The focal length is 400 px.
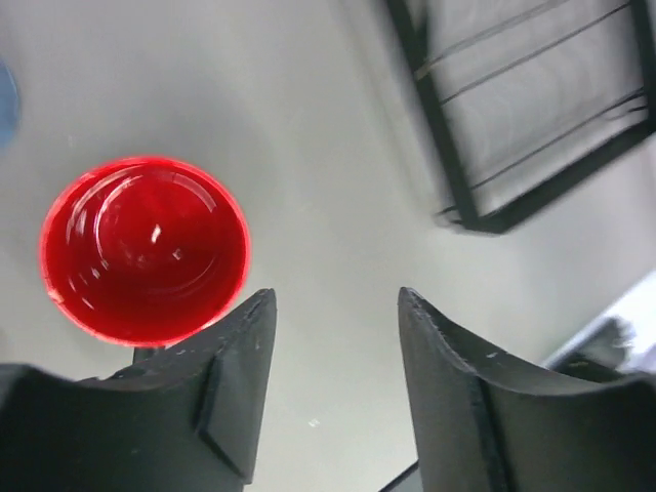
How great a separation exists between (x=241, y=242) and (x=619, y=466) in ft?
0.69

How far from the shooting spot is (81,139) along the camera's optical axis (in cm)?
28.6

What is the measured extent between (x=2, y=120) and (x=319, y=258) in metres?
0.25

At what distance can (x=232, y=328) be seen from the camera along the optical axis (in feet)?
0.34

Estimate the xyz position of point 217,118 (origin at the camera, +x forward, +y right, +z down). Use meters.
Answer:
(0.317, -0.092, -0.102)

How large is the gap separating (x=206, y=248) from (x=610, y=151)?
0.44 meters

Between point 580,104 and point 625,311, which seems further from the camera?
point 625,311

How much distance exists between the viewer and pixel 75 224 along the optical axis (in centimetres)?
22.9

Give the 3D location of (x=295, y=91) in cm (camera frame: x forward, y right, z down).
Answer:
(33.6, -3.2, -13.1)

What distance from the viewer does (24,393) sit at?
0.127 feet

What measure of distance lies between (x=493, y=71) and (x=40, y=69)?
38.9cm

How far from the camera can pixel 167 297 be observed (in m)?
0.29

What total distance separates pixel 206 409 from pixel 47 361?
0.29 metres

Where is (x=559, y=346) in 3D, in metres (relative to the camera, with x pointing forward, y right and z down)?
(0.497, 0.283, 0.125)

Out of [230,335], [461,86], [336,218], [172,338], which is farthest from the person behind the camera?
[461,86]

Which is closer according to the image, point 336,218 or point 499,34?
point 336,218

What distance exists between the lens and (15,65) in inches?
10.52

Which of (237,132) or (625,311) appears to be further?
(625,311)

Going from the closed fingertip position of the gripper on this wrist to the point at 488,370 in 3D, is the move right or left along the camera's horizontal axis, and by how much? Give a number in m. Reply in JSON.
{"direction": "right", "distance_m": 0.028}

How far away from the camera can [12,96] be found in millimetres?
261

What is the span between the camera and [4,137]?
26.4cm

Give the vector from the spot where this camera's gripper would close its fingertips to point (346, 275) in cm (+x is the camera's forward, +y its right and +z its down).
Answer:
(22.7, 1.2, 0.7)

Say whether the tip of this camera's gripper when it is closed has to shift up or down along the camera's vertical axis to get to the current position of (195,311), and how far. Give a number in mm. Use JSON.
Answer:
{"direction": "down", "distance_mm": 21}

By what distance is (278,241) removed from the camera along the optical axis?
1.141ft

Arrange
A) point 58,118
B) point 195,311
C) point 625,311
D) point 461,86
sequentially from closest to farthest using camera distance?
point 195,311, point 58,118, point 461,86, point 625,311

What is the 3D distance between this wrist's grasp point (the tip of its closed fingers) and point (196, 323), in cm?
12.0

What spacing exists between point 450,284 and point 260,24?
0.992 ft
